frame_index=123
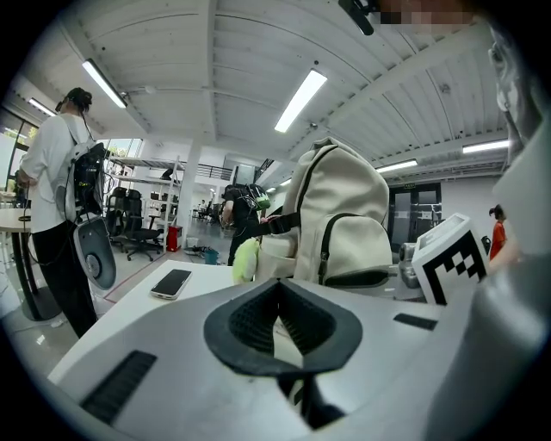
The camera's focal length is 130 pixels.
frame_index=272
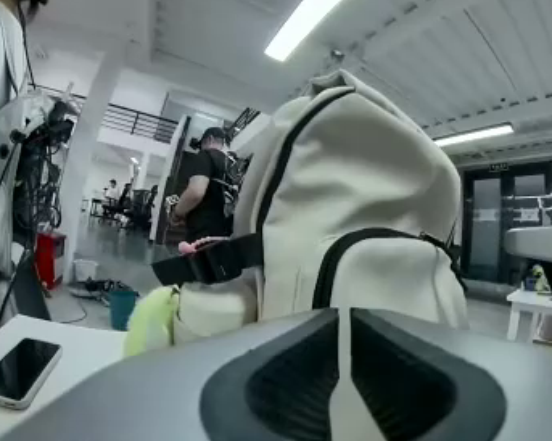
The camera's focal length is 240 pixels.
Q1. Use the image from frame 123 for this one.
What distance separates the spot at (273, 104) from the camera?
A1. Close to 1.81 metres.

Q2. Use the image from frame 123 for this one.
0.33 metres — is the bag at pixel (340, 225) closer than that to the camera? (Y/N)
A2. Y

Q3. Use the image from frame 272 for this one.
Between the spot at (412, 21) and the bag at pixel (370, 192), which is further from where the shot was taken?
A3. Probably the spot at (412, 21).

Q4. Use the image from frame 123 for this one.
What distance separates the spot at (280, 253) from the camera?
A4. That's 0.23 metres.

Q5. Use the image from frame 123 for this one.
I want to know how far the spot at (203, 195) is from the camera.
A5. 4.70 metres, roughly.

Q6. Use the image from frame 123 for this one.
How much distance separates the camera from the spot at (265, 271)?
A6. It's roughly 0.23 metres from the lens.

